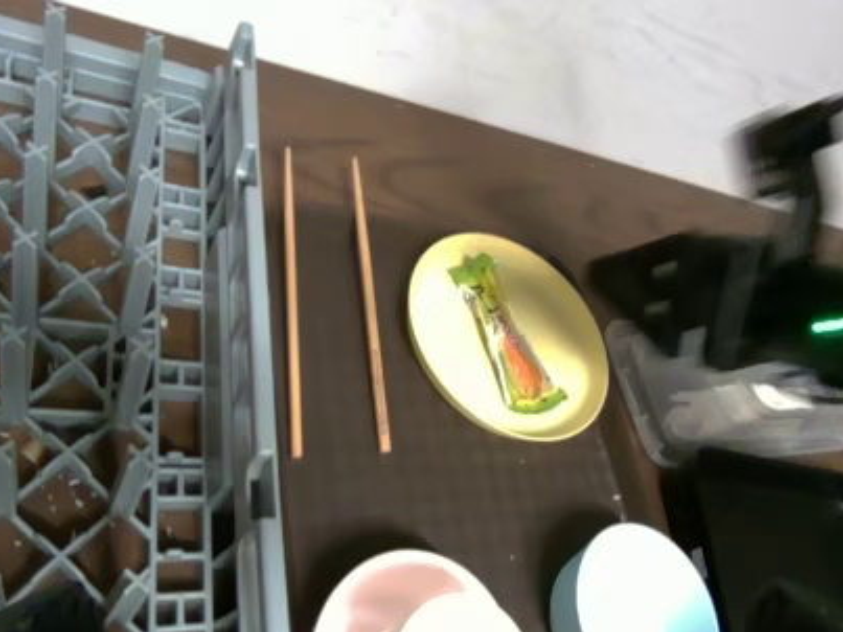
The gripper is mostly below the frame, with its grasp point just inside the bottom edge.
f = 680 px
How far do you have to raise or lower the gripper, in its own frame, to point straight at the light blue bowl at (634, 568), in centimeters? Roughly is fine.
It's 26 centimeters down in the gripper's frame.
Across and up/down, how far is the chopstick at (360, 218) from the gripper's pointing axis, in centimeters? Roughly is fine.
It's 4 centimeters to the left and 5 centimeters down.
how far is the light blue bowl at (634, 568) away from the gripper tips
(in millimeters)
The gap is 426 millimeters.
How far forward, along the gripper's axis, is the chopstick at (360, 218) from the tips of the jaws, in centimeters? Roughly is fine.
45 centimeters or so.
